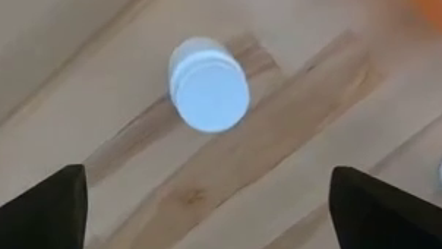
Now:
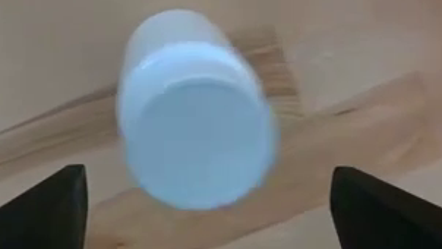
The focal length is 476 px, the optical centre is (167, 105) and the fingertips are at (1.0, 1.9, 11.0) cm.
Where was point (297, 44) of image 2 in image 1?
[266, 36]
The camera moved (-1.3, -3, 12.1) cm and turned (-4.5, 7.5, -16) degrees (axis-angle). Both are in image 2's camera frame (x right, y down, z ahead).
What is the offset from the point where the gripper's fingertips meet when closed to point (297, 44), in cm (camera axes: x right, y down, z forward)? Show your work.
Same point in image 1: (266, 36)
Lens distortion: small
Corrected for the turn = (266, 36) rotated by (4.5, -7.5, 16) degrees = (224, 21)
Parallax in x = 224 - 297 = -73 px
Pixels from centre = 224 - 167 = 57 px
Depth = (focal length * move right - pixels from centre * move ahead) / parallax = (476 * (-1.3) - 57 * 12.1) / (-73) = (-618.8 - 689.7) / (-73) = -1308.5 / (-73) = 17.9 cm
Right of the camera = (x - centre x) * depth / focal length = (297 - 167) * 17.9 / 476 = 4.9 cm
Down from the camera = (y - centre y) * depth / focal length = (44 - 105) * 17.9 / 476 = -2.3 cm
From the fingertips = (right, down, depth) - fingertips = (4.9, -2.3, 17.9) - (1.0, 1.9, 11.0) = (3.9, -4.2, 6.9) cm
If I closed now, would that point be between the fingertips? no
